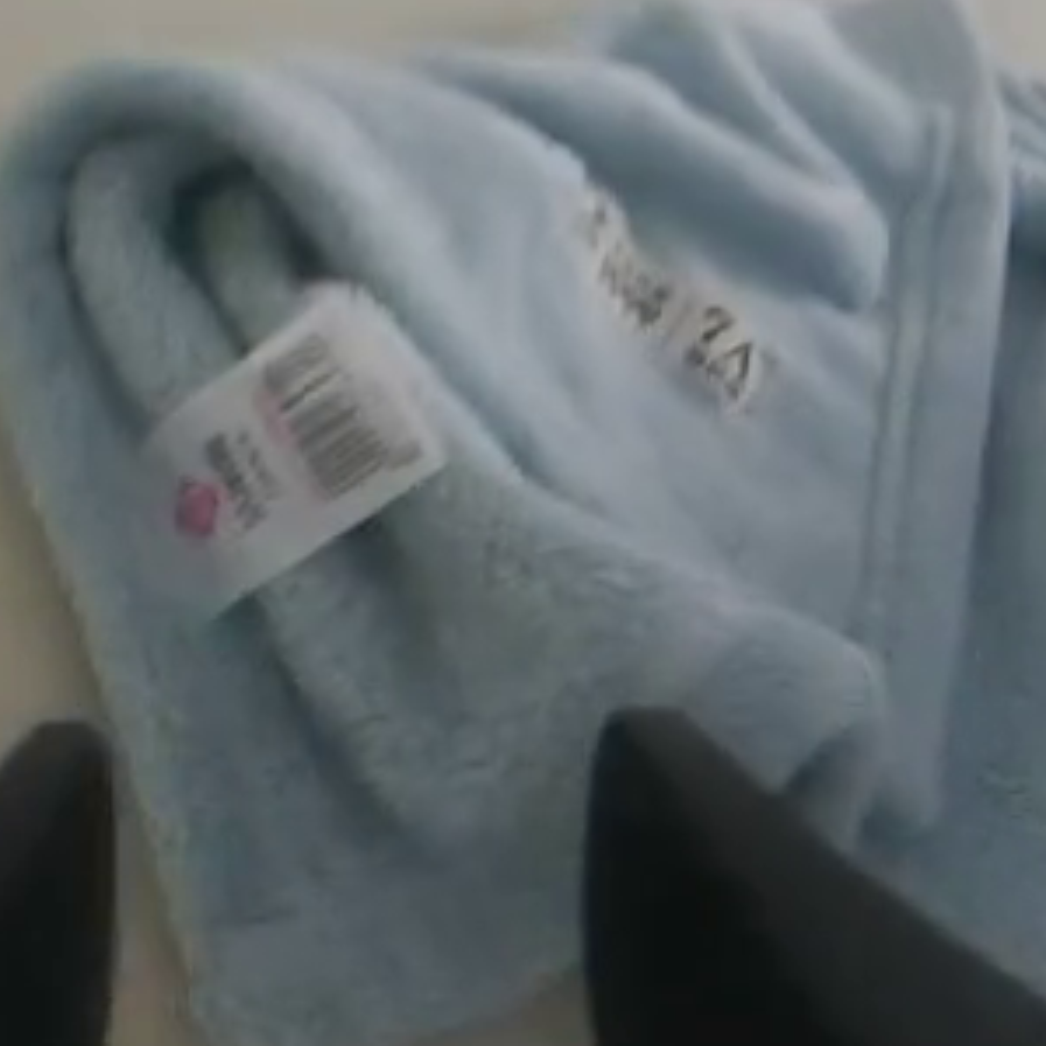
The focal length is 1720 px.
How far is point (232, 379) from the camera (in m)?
0.27
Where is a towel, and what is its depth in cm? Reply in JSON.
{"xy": [946, 432], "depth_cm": 35.6}
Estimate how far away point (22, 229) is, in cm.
26.5
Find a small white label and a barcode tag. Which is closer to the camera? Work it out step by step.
Small white label: at (690, 320), depth ≈ 33.5 cm
Barcode tag: at (309, 435), depth ≈ 26.3 cm
Compare the depths: 26.3 < 33.5
Closer: barcode tag
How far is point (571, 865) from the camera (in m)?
0.24
